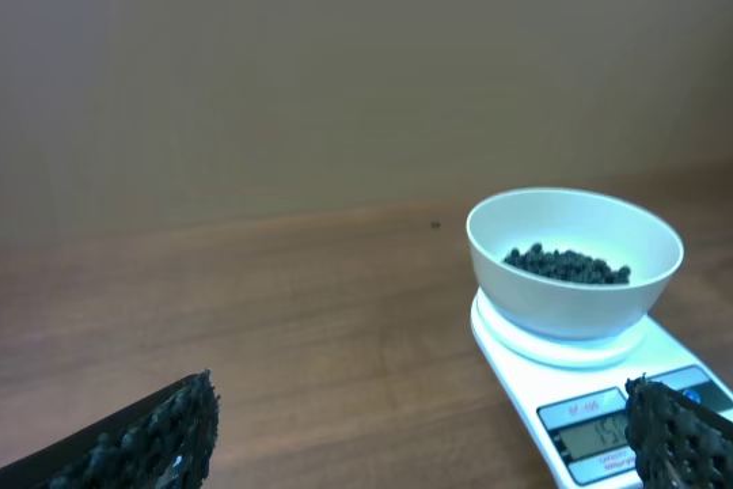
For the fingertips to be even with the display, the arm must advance 129 mm.
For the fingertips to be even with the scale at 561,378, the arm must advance 173 mm.
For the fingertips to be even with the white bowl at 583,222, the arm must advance 315 mm.
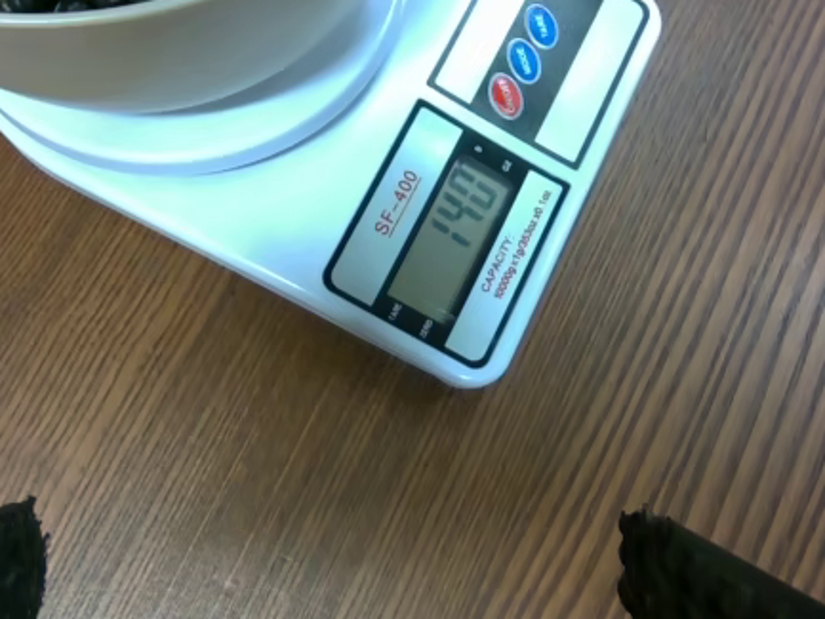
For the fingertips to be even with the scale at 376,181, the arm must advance 116 mm.
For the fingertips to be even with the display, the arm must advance 110 mm.
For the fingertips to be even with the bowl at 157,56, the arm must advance 58 mm.
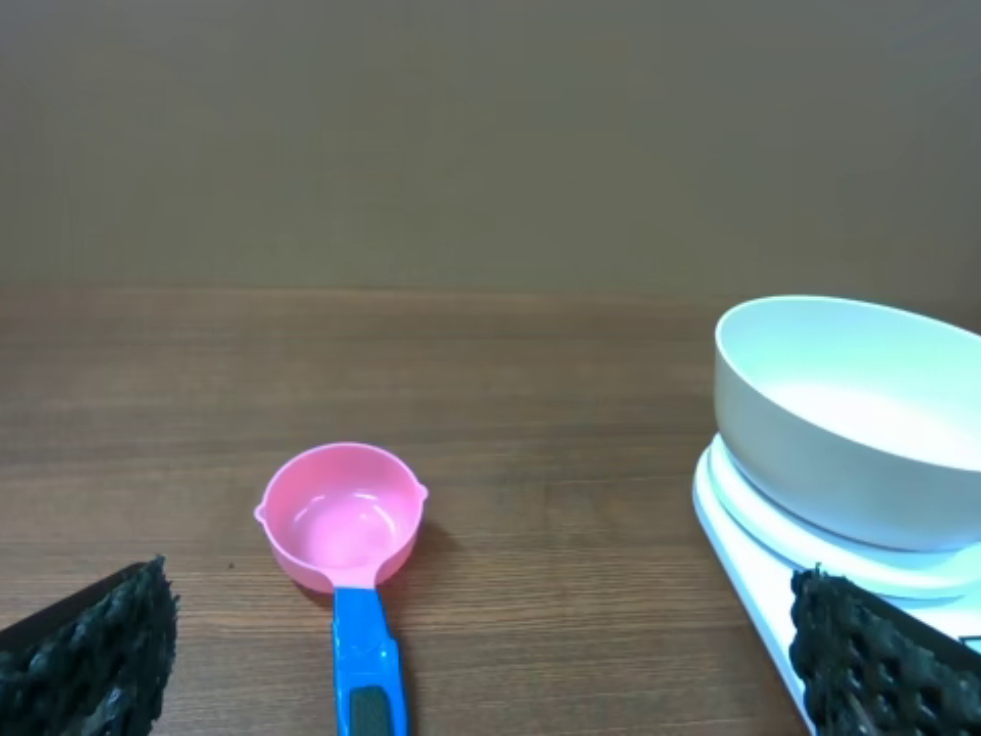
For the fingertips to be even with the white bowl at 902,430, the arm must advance 250 mm.
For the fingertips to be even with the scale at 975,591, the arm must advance 157 mm.
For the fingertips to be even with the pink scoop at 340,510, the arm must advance 205 mm.
